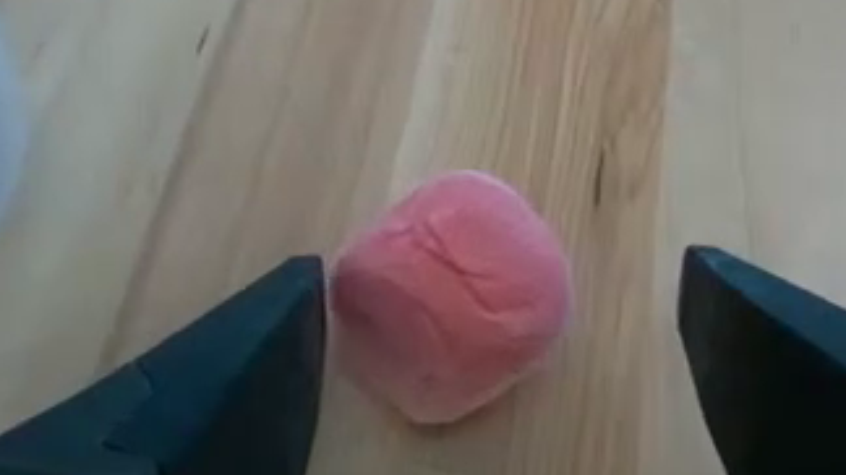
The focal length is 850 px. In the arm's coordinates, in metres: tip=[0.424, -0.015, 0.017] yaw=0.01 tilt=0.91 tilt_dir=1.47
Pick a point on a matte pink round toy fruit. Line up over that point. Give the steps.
Matte pink round toy fruit: pixel (453, 291)
Where the gripper would land: (498, 290)
Offset right in the image ≈ -0.006 m
Offset up in the image ≈ 0.000 m
Image right, in the arm's axes = (cos(yaw), sin(yaw)) = (cos(0.01), sin(0.01)) = (1.000, 0.010)
Image up, in the arm's axes = (-sin(yaw), cos(yaw)) = (-0.010, 1.000)
Move = offset right × image right + offset up × image up = -0.006 × (1.000, 0.010) + 0.000 × (-0.010, 1.000) = (-0.006, 0.000) m
Goal = tip + move = (0.424, -0.015) + (-0.006, 0.000) = (0.418, -0.015) m
Distance to move = √((-0.006)² + 0.000²) = 0.006 m
Lined up before the move (within 0.02 m)? 0.006 < 0.02, so yes
